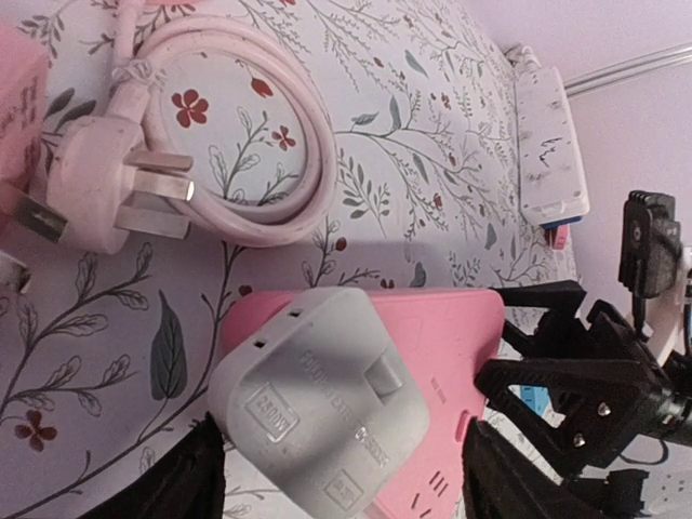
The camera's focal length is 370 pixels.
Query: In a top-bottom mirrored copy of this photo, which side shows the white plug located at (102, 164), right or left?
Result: Left
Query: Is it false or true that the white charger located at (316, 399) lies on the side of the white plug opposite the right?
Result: False
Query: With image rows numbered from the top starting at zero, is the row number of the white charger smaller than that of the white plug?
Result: No
